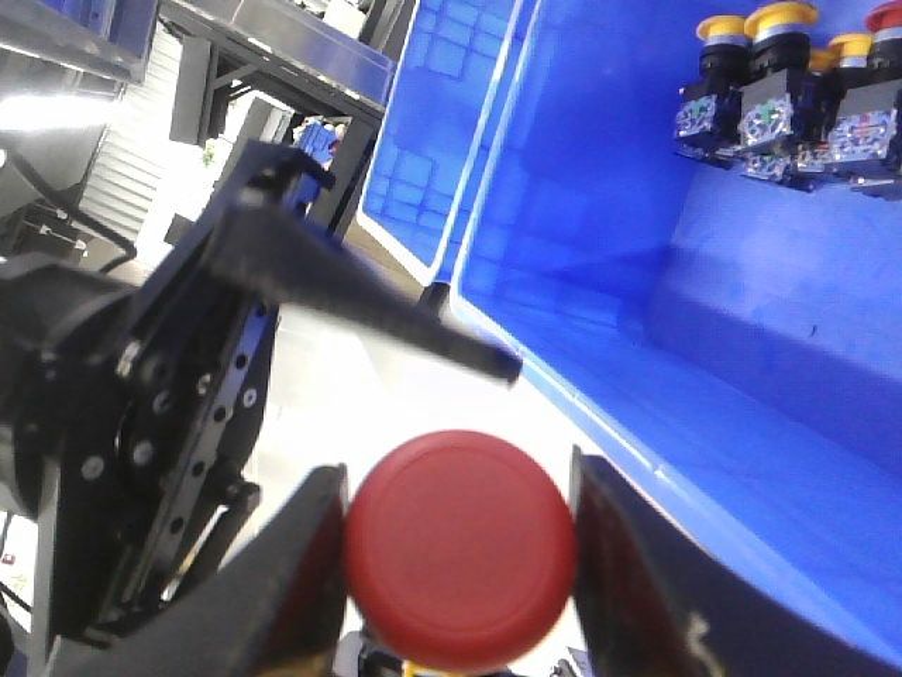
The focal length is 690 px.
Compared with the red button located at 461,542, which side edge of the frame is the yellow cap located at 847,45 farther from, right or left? left
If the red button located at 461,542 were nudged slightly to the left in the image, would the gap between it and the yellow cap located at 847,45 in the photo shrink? no
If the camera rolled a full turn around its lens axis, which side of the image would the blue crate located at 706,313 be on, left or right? right
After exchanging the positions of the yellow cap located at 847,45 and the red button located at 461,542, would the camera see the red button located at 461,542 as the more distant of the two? yes
